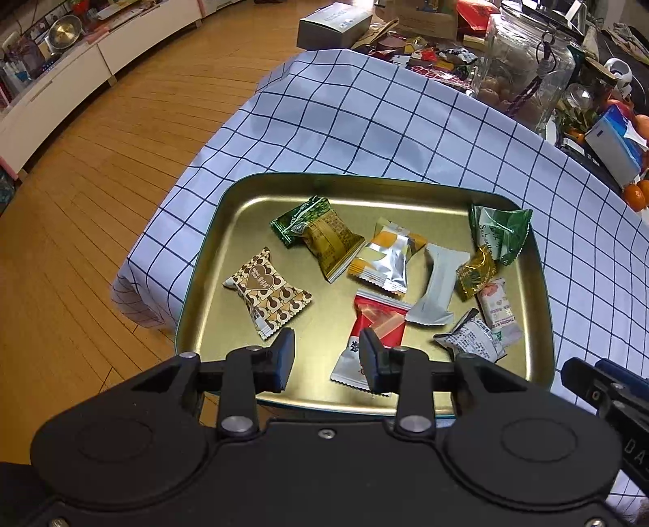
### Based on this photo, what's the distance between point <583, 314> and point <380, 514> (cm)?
It comes to 33.4 cm.

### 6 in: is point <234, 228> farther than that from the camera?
yes

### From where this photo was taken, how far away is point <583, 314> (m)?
0.237 m or so.

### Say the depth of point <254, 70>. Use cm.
Somewhere near 98.8 cm.

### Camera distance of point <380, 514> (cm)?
Somewhere near 3.6 cm.

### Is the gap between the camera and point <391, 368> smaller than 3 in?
no

